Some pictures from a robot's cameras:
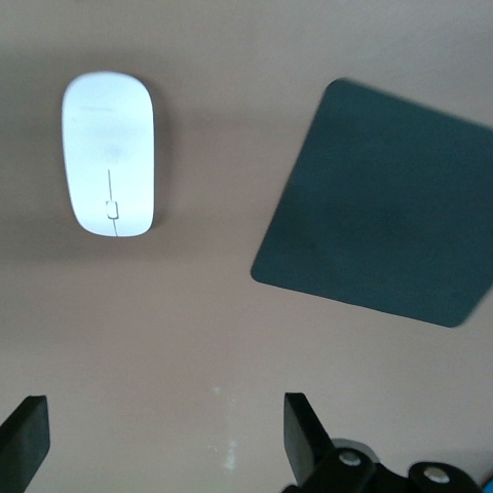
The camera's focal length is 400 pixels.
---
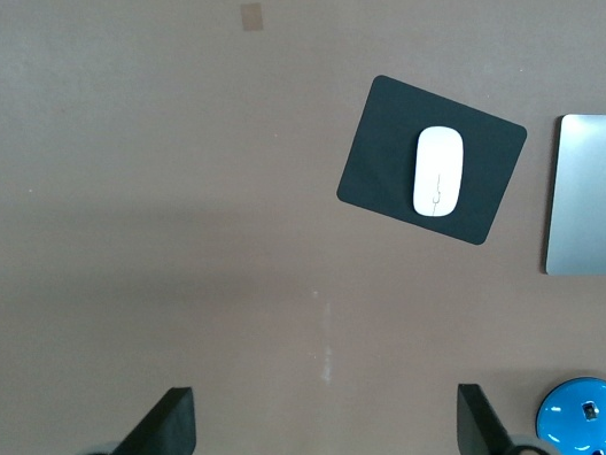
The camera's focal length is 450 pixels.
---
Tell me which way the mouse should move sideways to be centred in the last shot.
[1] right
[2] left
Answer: 2
